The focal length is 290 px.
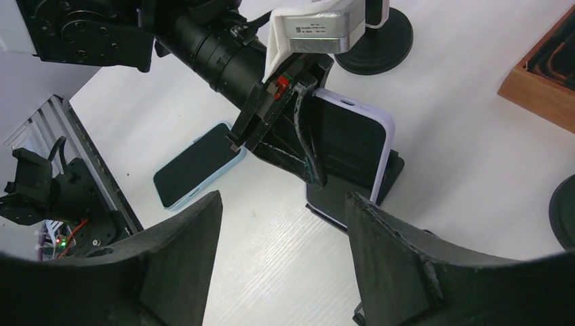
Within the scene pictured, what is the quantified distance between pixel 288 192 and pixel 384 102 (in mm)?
176

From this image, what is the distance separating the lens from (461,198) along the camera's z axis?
325mm

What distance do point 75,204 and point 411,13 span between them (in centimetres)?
58.4

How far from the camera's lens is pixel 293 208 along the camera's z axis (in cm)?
38.2

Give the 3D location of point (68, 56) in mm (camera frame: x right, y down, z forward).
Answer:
(-155, -77, 208)

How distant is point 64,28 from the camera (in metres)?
0.190

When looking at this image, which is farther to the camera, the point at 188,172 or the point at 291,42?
the point at 188,172

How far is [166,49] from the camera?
25.2 cm

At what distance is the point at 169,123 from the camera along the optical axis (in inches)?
19.73

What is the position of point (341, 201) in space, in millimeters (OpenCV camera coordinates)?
(52, 35, 276)

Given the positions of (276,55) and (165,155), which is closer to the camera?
(276,55)

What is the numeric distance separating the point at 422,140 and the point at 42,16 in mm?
372

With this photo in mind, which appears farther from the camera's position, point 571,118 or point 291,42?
point 571,118

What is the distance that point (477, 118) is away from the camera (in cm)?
34.8

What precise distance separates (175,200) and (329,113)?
296mm

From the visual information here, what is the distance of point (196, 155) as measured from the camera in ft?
1.461

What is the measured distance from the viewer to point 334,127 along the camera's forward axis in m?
0.231

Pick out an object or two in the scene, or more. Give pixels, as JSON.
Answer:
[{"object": "black phone stand", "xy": [392, 171]}]
